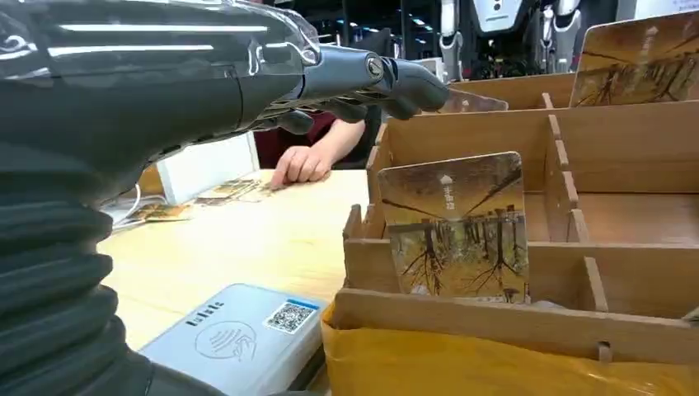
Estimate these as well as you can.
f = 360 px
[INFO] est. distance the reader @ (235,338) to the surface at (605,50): 22.9 cm
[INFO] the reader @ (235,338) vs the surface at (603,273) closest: the surface at (603,273)
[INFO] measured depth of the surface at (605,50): 16.8 cm
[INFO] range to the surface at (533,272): 13.9 cm
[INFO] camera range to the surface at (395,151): 23.7 cm
